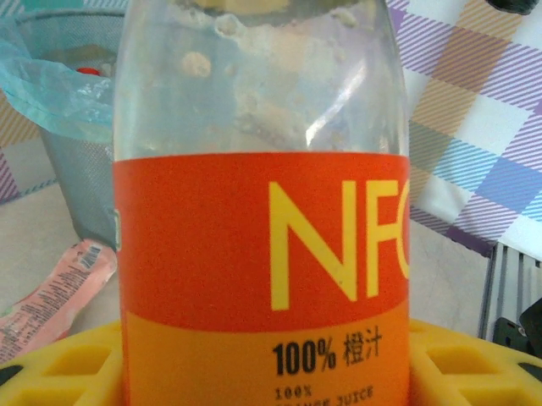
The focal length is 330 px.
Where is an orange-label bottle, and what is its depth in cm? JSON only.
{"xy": [264, 261], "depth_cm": 5.0}
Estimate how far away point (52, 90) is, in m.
0.281
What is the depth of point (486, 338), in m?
0.484
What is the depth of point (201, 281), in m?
0.051
